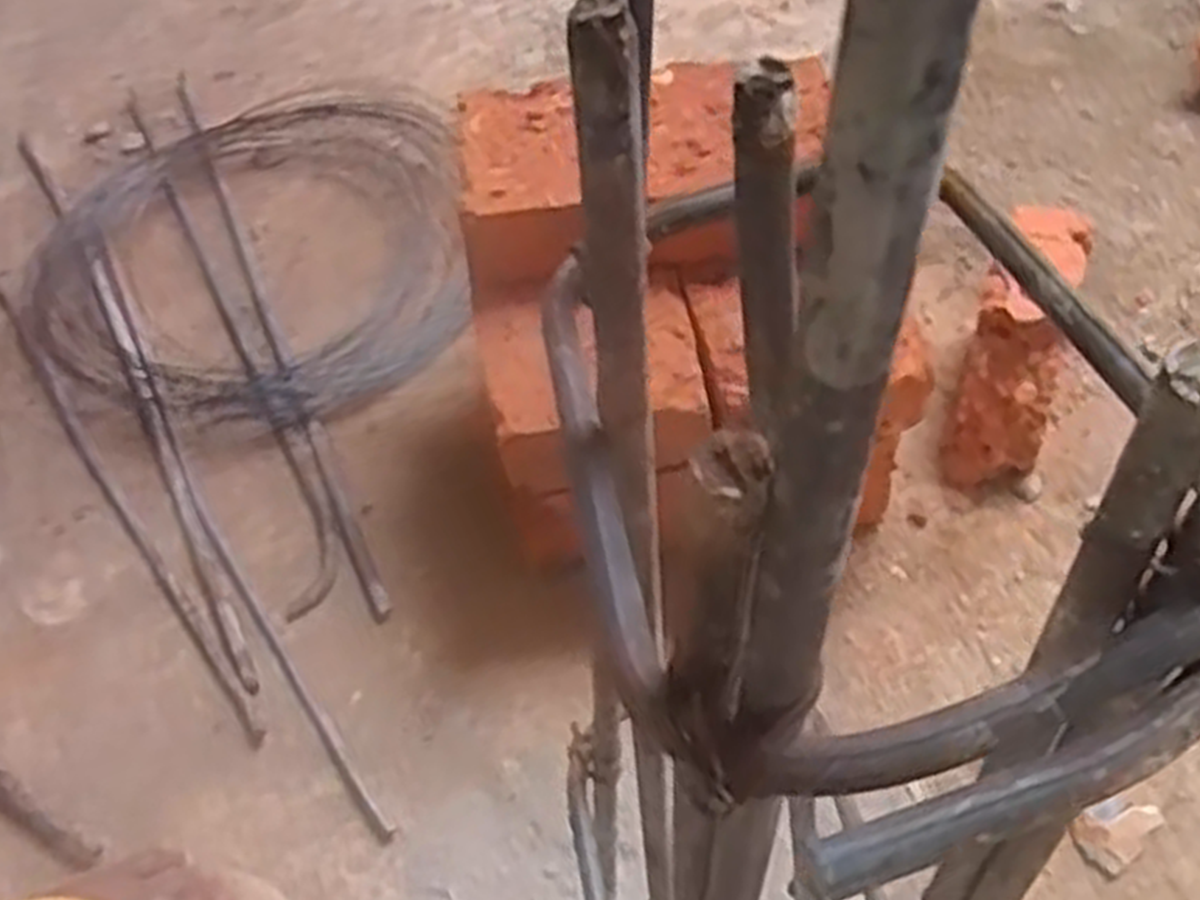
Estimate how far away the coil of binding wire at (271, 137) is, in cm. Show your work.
Endpoints: (22, 277), (467, 277)
Actual size ≈ 31.1 cm
Apparent size = 467 - 22 = 445 px
Focal length ≈ 1200 px
Distance = focal length · actual size / apparent size = 1200 · 31.1 / 445 = 83.9 cm
